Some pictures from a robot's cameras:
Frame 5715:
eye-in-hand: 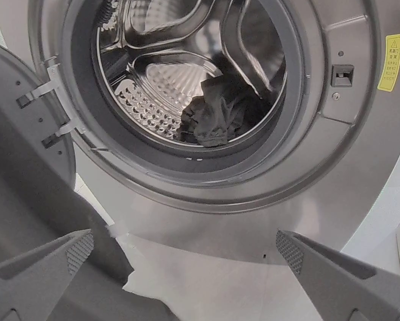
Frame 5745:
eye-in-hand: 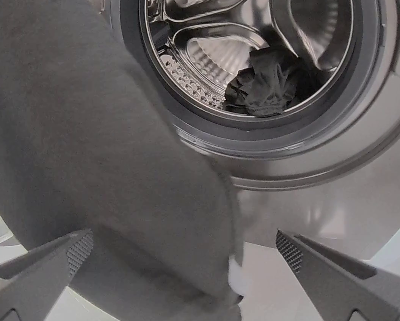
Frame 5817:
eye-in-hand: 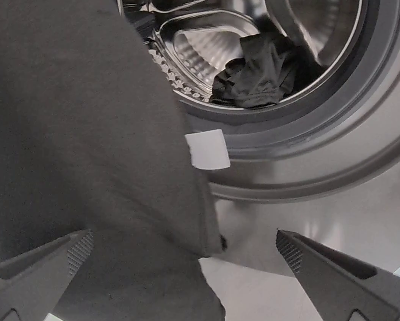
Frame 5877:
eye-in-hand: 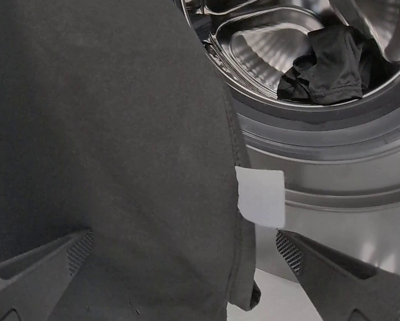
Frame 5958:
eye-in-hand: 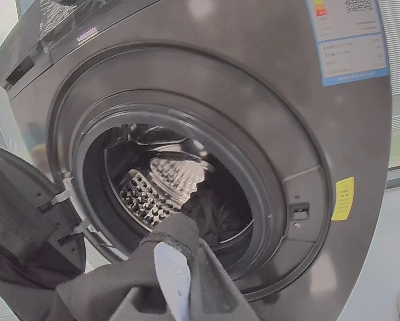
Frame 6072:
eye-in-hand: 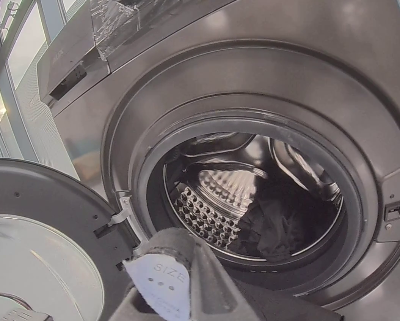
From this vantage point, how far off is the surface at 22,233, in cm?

22.1

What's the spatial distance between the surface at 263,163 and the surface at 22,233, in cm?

52.3

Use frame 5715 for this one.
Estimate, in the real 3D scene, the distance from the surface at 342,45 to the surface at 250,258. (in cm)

46.9

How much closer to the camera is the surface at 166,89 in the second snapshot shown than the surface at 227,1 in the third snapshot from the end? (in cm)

5.6

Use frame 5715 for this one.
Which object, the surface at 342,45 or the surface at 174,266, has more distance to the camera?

surface at 174,266

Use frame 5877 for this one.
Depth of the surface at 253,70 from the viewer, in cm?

45.1

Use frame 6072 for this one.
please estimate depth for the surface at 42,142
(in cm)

167.9

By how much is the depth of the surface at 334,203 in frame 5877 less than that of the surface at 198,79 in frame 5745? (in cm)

34.7

